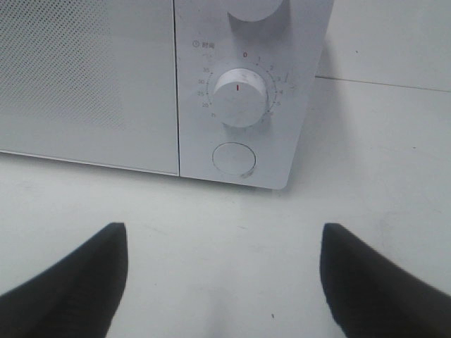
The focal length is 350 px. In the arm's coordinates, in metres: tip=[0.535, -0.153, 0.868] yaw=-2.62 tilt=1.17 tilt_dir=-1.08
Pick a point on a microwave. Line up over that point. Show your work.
Microwave: pixel (184, 88)
Where the gripper would land: below the image
Offset right in the image ~ -0.024 m
Offset up in the image ~ 0.150 m
Image right, in the arm's axes = (cos(yaw), sin(yaw)) = (cos(-2.62), sin(-2.62)) = (-0.867, -0.498)
Image up, in the arm's axes = (-sin(yaw), cos(yaw)) = (0.498, -0.867)
Move = offset right * image right + offset up * image up = -0.024 * (-0.867, -0.498) + 0.150 * (0.498, -0.867) = (0.096, -0.118) m
Target = tip + move = (0.535, -0.153) + (0.096, -0.118) = (0.631, -0.271) m
Length of the move = sqrt(0.096**2 + (-0.118)**2) = 0.152 m
Lined up already (within 0.02 m)? 0.152 >= 0.02, so no
